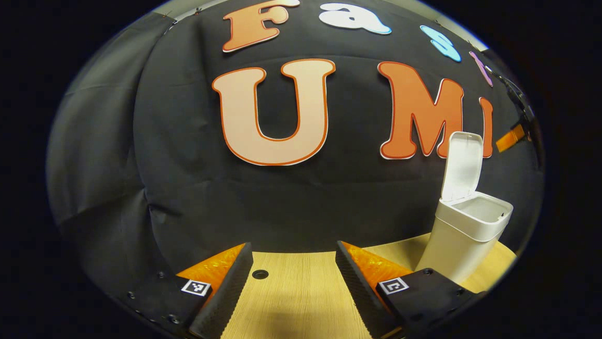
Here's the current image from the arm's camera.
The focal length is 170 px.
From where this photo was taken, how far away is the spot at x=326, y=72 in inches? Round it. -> 14 inches
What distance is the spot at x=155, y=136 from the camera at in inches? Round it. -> 12 inches
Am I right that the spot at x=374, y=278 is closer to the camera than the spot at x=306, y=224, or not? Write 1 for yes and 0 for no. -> 1
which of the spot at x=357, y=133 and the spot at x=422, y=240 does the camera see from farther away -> The spot at x=422, y=240
